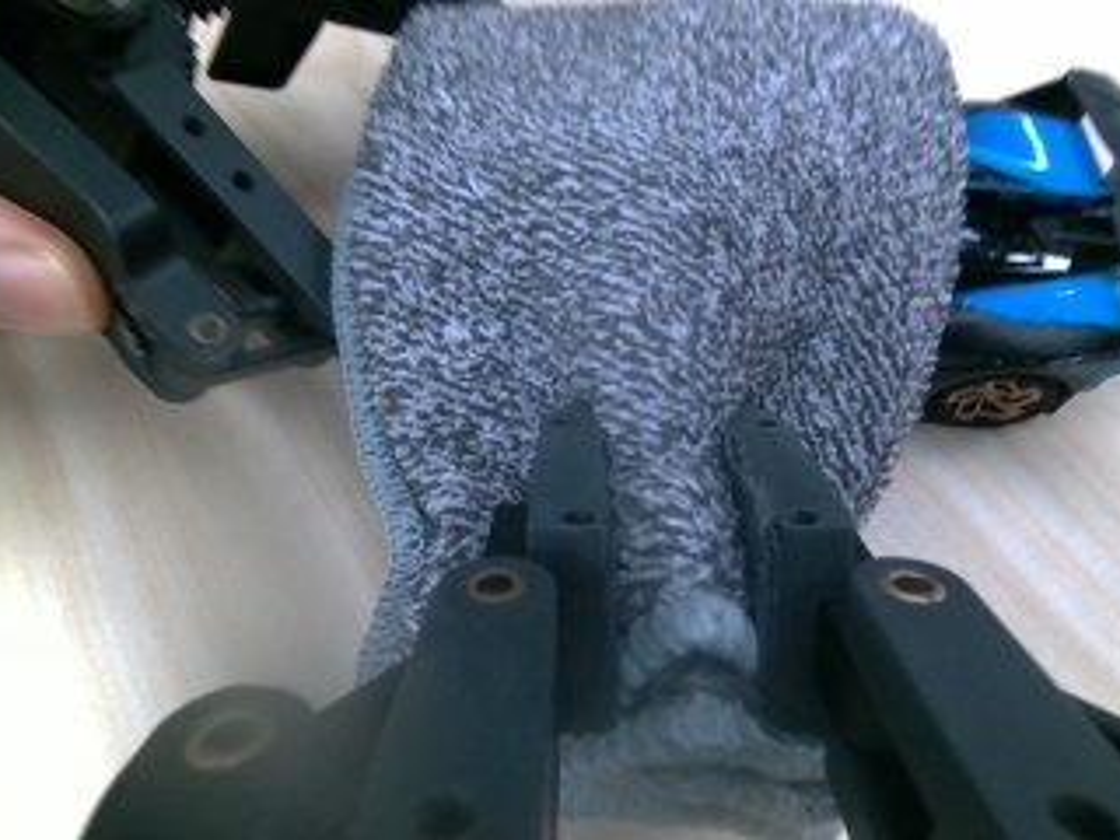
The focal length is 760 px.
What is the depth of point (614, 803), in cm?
8.1
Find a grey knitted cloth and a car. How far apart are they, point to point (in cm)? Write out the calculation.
Grey knitted cloth: at (649, 232), depth ~ 9.6 cm
Car: at (1083, 278), depth ~ 13.7 cm
Offset across the image ~ 8.2 cm
Depth offset = 13.7 - 9.6 = 4.1 cm
Straight-line distance = sqrt(offset across the image**2 + depth offset**2) = sqrt(8.2**2 + 4.1**2) = 9.2 cm
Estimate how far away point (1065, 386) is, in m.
0.138
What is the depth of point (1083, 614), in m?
0.139
